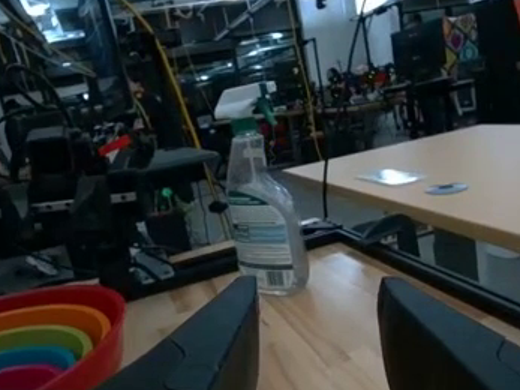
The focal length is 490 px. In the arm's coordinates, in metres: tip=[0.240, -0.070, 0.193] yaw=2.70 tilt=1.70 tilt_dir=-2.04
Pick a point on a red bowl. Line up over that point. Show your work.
Red bowl: pixel (96, 366)
Going straight down, the gripper lands: below the picture
Offset right in the picture ≈ -0.160 m
Offset up in the picture ≈ 0.219 m
Picture right, in the arm's axes = (cos(yaw), sin(yaw)) = (cos(2.70), sin(2.70)) = (-0.904, 0.427)
Picture up, in the arm's axes = (-sin(yaw), cos(yaw)) = (-0.427, -0.904)
Move = offset right × picture right + offset up × picture up = -0.160 × (-0.904, 0.427) + 0.219 × (-0.427, -0.904) = (0.051, -0.266) m
New position = tip + move = (0.240, -0.070) + (0.051, -0.266) = (0.291, -0.336) m
Length of the move = √(0.051² + (-0.266)²) = 0.271 m
Lined up before moving (within 0.02 m)? 0.271 ≥ 0.02, so no
